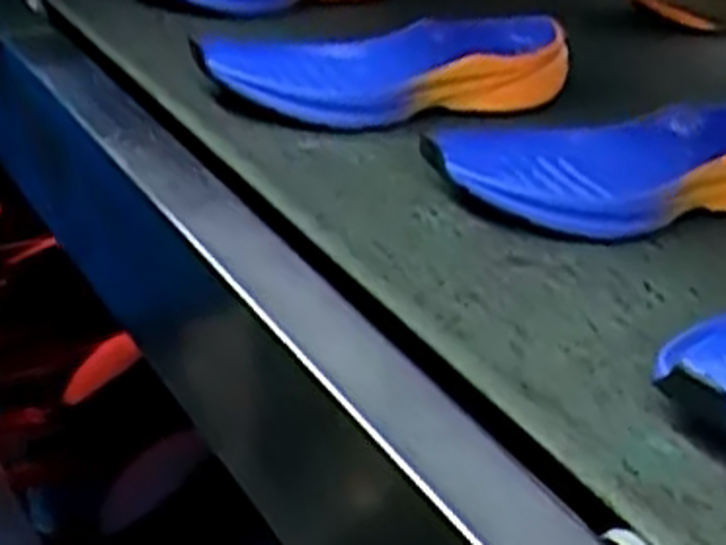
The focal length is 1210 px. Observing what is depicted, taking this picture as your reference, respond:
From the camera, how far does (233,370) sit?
4.098ft

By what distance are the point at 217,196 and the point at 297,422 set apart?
71.4 centimetres

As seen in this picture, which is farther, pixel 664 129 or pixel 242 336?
pixel 242 336

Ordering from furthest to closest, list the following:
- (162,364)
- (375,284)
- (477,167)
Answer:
(162,364)
(477,167)
(375,284)

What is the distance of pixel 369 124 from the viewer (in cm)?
73.3

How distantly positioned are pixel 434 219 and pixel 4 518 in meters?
0.568

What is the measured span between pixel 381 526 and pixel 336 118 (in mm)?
751

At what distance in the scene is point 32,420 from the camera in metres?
1.301

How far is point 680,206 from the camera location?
0.639m

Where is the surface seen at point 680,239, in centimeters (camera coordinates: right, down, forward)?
(16.6, -1.7, 63.3)

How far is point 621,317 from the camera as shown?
21.41 inches

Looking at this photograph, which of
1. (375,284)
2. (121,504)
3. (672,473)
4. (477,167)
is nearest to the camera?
(672,473)

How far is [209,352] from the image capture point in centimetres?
123.6

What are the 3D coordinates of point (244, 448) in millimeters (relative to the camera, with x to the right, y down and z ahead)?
(-129, 191, 1324)

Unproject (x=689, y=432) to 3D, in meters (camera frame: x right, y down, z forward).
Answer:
(0.127, 0.062, 0.470)

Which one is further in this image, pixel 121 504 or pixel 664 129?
pixel 121 504

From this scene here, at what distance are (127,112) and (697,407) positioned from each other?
382mm

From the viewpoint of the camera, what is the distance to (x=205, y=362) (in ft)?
4.087

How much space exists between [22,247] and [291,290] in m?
0.988

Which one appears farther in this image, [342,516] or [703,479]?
[342,516]

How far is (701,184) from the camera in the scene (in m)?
0.643

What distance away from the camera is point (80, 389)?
1.298 meters

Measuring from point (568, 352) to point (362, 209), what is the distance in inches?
6.34
